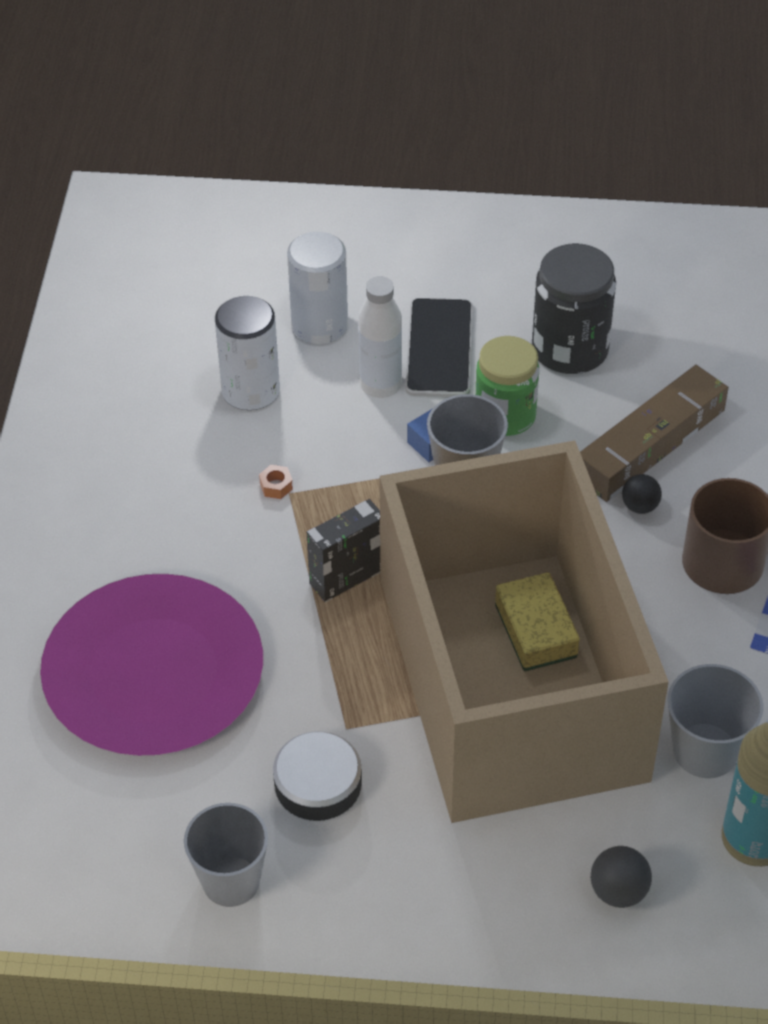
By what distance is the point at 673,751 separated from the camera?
203.5 cm

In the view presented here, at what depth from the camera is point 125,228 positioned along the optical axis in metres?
2.52

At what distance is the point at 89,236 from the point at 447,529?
677 mm

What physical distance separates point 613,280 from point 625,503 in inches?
10.22

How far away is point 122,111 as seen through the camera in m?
3.65

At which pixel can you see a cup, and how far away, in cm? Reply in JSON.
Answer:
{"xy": [466, 428], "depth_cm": 224.2}

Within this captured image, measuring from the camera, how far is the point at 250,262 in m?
2.48

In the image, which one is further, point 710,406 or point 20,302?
point 20,302

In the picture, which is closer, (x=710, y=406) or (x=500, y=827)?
(x=500, y=827)

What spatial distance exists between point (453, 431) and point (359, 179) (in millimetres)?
1381

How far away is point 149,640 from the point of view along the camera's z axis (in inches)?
83.68

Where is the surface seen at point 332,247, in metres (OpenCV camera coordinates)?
(-0.057, -0.295, 2.322)

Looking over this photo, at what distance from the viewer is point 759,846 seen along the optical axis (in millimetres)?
1930

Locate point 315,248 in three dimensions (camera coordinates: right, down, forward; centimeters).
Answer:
(-7.6, -29.4, 232.1)

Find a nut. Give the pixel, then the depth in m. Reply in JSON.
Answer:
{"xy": [276, 488], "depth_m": 2.236}

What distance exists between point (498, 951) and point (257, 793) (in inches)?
11.15

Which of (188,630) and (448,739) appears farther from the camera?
(188,630)

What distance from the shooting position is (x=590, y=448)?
7.343 feet

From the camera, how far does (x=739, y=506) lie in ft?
7.15
